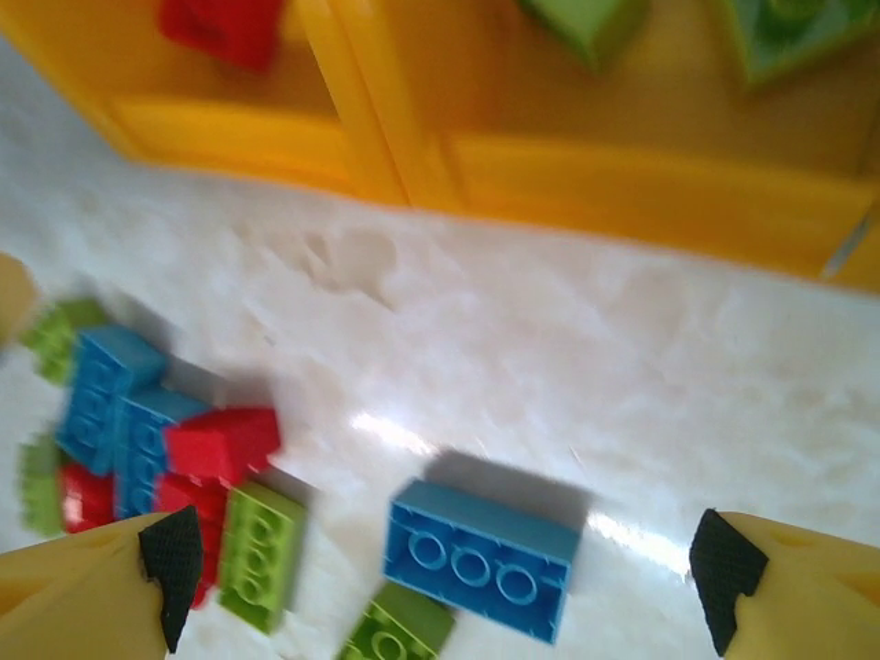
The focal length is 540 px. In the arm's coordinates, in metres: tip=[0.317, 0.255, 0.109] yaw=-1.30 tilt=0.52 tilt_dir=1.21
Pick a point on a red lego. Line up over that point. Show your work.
Red lego: pixel (224, 446)
Where the gripper would land: (562, 401)
Offset right in the image ~ -0.119 m
Offset up in the image ~ -0.023 m
Image right, in the arm's axes = (cos(yaw), sin(yaw)) = (cos(-1.30), sin(-1.30)) = (0.267, -0.964)
Image up, in the arm's axes = (-sin(yaw), cos(yaw)) = (0.964, 0.267)
Move = offset right * image right + offset up * image up = -0.119 * (0.267, -0.964) + (-0.023) * (0.964, 0.267) = (-0.054, 0.109) m
New position = tip + move = (0.317, 0.255) + (-0.054, 0.109) = (0.263, 0.364) m
Distance to move = sqrt((-0.054)**2 + 0.109**2) = 0.122 m
Lined up to begin with (within 0.02 m)? 0.122 >= 0.02, so no
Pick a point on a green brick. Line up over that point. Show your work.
Green brick: pixel (264, 523)
Where the gripper would land: (562, 401)
Offset right in the image ~ -0.121 m
Offset up in the image ~ -0.064 m
Image right, in the arm's axes = (cos(yaw), sin(yaw)) = (cos(-1.30), sin(-1.30)) = (0.267, -0.964)
Image up, in the arm's axes = (-sin(yaw), cos(yaw)) = (0.964, 0.267)
Move = offset right * image right + offset up * image up = -0.121 * (0.267, -0.964) + (-0.064) * (0.964, 0.267) = (-0.094, 0.100) m
New position = tip + move = (0.317, 0.255) + (-0.094, 0.100) = (0.223, 0.355) m
Distance to move = sqrt((-0.094)**2 + 0.100**2) = 0.137 m
Lined up to begin with (within 0.02 m)? 0.137 >= 0.02, so no
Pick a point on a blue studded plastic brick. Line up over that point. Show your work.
Blue studded plastic brick: pixel (484, 557)
Where the gripper would land: (562, 401)
Offset right in the image ~ -0.019 m
Offset up in the image ~ -0.050 m
Image right, in the arm's axes = (cos(yaw), sin(yaw)) = (cos(-1.30), sin(-1.30)) = (0.267, -0.964)
Image up, in the arm's axes = (-sin(yaw), cos(yaw)) = (0.964, 0.267)
Move = offset right * image right + offset up * image up = -0.019 * (0.267, -0.964) + (-0.050) * (0.964, 0.267) = (-0.053, 0.005) m
New position = tip + move = (0.317, 0.255) + (-0.053, 0.005) = (0.264, 0.260) m
Distance to move = sqrt((-0.053)**2 + 0.005**2) = 0.053 m
Lined up to begin with (within 0.02 m)? 0.053 >= 0.02, so no
